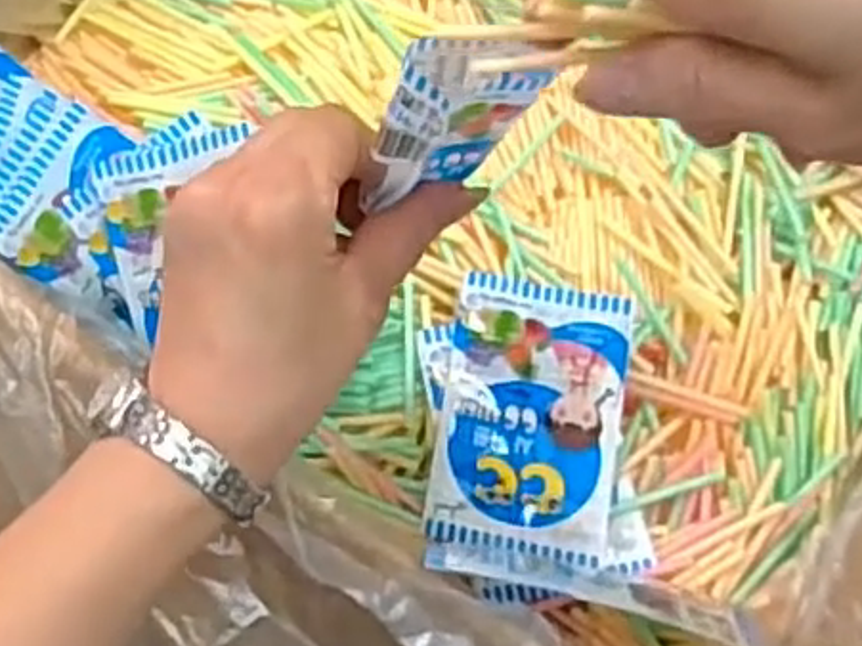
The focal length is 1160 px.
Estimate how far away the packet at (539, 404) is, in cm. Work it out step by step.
Edges: (528, 281), (528, 555)
Actual size ≈ 10.5 cm
Size in the image = 555 − 281 = 274 px
Distance = focal length × actual size ÷ size in the image = 1160 × 10.5 ÷ 274 = 44.5 cm
